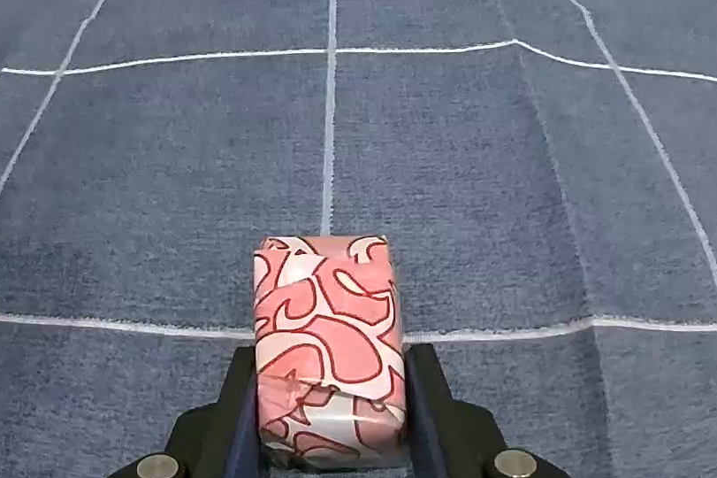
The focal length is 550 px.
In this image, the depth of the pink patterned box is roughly 10.2 centimeters.
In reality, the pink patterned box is 2.9 centimeters wide.
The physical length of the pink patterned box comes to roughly 5.1 centimeters.
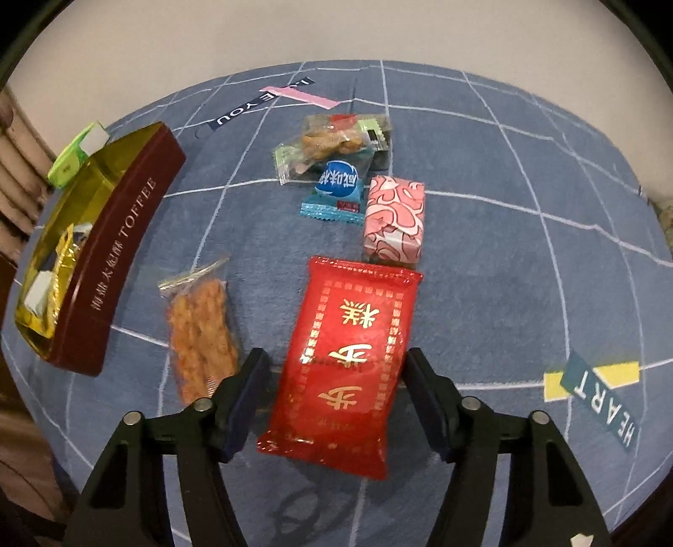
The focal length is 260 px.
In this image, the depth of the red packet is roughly 11.2 centimeters.
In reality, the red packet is 5.2 centimeters wide.
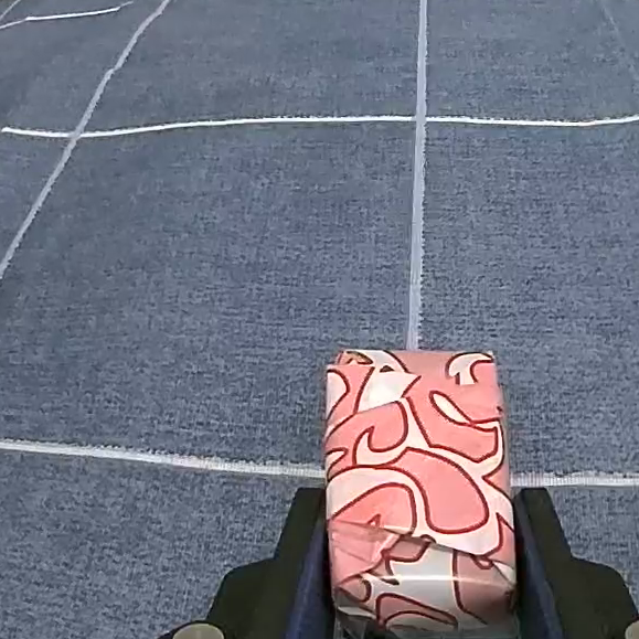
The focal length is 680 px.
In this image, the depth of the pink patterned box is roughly 10.2 centimeters.
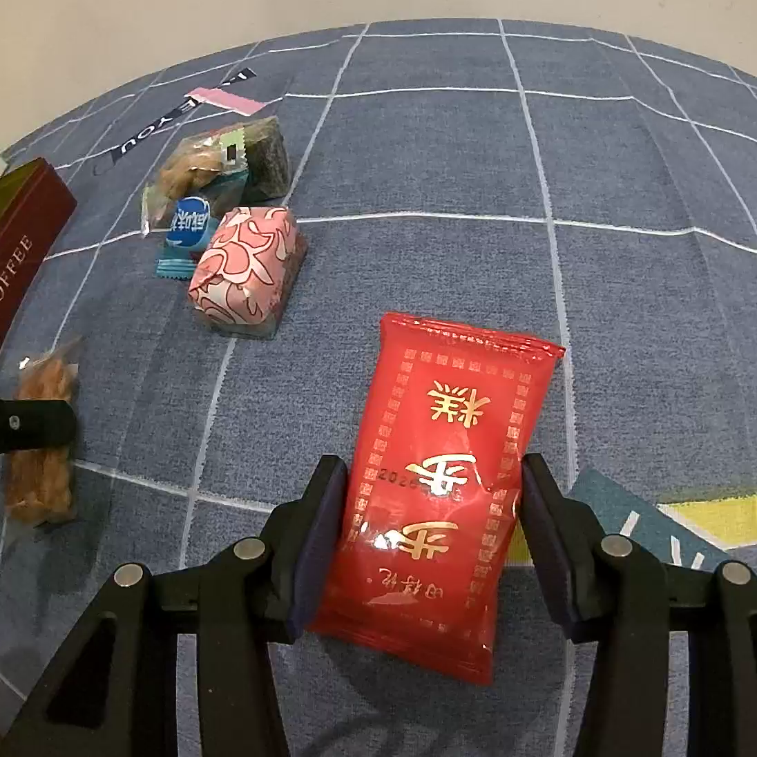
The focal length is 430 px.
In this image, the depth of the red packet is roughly 12.3 centimeters.
